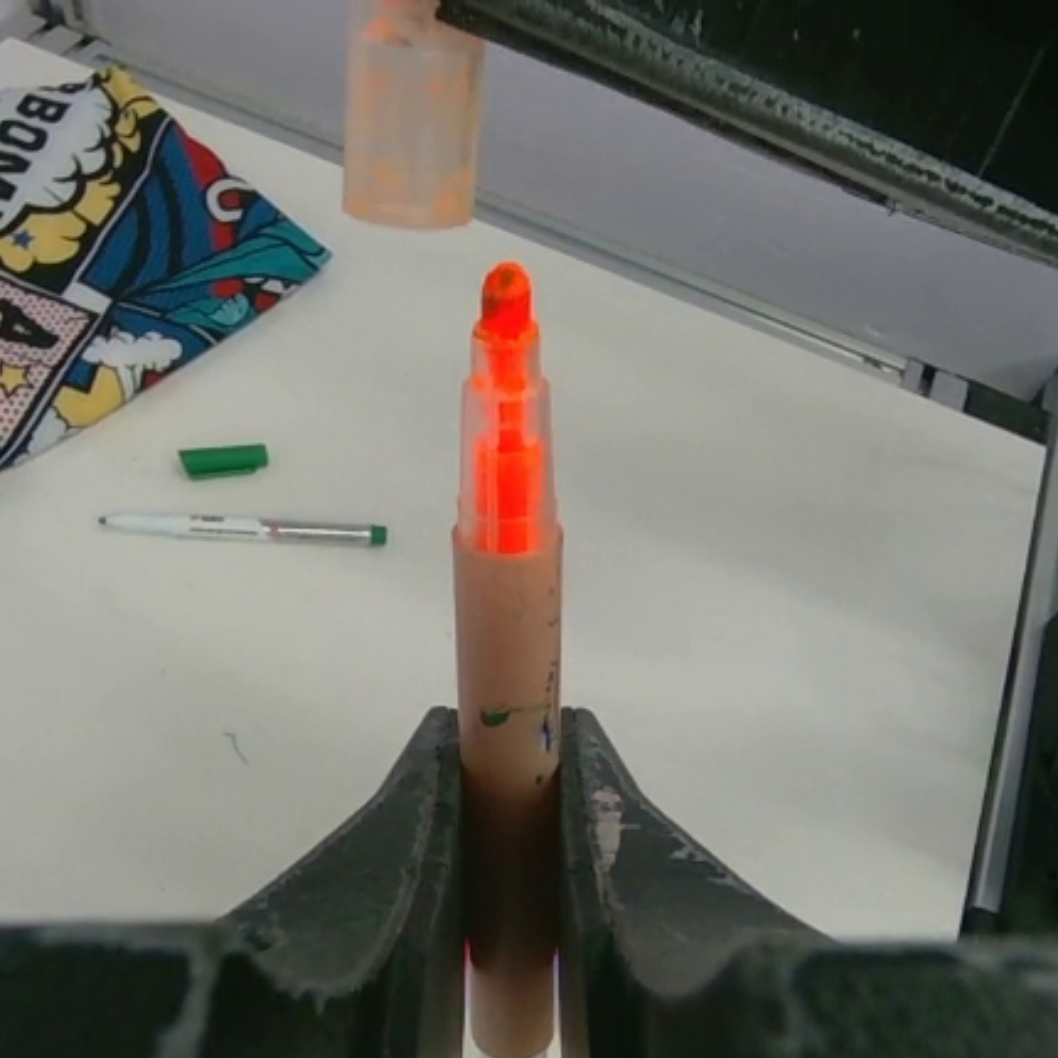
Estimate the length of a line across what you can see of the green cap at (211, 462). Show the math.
Real span ≈ 4.2 cm
Opposite edges: (181, 465), (269, 458)
Span in the image = sqrt((269 - 181)^2 + (465 - 458)^2) = 88 px
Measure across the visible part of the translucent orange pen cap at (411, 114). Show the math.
Real span ≈ 1.2 cm
Opposite edges: (348, 112), (481, 117)
Span in the image = sqrt((481 - 348)^2 + (117 - 112)^2) = 133 px
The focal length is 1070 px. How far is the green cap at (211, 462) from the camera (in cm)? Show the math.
Depth = focal length * real span / span in the image = 1070 * 4.2 / 88 = 51.1 cm
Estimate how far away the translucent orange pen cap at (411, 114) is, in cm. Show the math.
Depth = focal length * real span / span in the image = 1070 * 1.2 / 133 = 9.7 cm
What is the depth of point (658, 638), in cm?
50.2
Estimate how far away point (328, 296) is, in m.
0.59
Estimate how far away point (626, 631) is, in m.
0.50
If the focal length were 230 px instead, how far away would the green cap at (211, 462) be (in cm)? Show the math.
Depth = focal length * real span / span in the image = 230 * 4.2 / 88 = 11.0 cm
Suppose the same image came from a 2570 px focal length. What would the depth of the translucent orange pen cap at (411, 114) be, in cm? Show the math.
Depth = focal length * real span / span in the image = 2570 * 1.2 / 133 = 23.2 cm
